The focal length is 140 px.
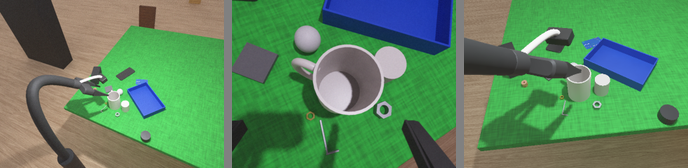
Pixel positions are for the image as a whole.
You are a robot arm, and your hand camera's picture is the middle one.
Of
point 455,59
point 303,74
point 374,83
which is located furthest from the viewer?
point 455,59

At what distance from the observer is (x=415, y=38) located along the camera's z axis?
252 millimetres

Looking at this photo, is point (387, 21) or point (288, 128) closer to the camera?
point (288, 128)

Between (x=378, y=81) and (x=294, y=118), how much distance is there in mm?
148

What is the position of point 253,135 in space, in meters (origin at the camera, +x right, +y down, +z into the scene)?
(-0.138, 0.079, 0.216)

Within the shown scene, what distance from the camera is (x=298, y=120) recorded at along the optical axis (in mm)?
229

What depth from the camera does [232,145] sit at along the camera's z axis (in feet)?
0.240

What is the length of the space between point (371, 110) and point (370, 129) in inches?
1.30

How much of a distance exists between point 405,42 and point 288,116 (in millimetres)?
247

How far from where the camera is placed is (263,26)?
25.2 cm

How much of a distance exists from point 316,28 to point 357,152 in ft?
0.758

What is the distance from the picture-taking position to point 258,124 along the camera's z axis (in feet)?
0.722

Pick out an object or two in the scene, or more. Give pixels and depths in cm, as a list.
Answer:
- hex key [325, 140]: 22.6 cm
- cylinder [391, 63]: 20.7 cm
- tray [396, 16]: 29.2 cm
- nut [308, 117]: 22.6 cm
- mug [344, 79]: 25.0 cm
- ball [307, 39]: 21.6 cm

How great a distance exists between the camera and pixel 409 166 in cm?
88.6

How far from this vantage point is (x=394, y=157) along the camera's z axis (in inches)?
9.43

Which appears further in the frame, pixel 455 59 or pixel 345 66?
pixel 455 59

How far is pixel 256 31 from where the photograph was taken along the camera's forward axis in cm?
24.8

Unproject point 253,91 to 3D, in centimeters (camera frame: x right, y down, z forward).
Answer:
(-14.5, 1.2, 22.9)
